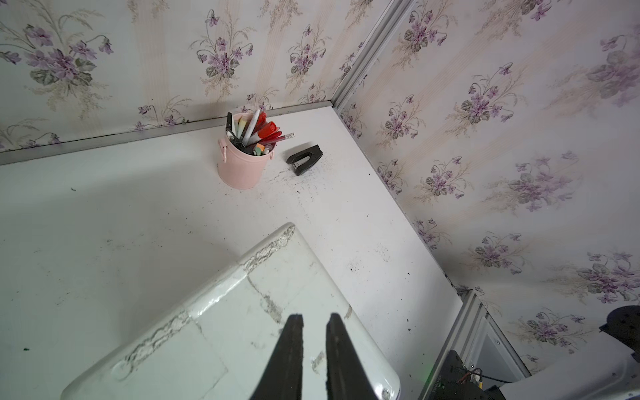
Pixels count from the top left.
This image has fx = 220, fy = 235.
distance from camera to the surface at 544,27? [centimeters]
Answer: 44 cm.
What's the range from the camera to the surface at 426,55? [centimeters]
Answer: 59 cm.
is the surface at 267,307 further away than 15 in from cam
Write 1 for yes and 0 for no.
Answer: 0
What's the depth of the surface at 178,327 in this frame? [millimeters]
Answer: 159 mm.
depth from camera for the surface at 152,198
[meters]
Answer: 0.40 m.
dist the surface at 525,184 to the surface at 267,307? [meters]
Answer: 0.66 m.
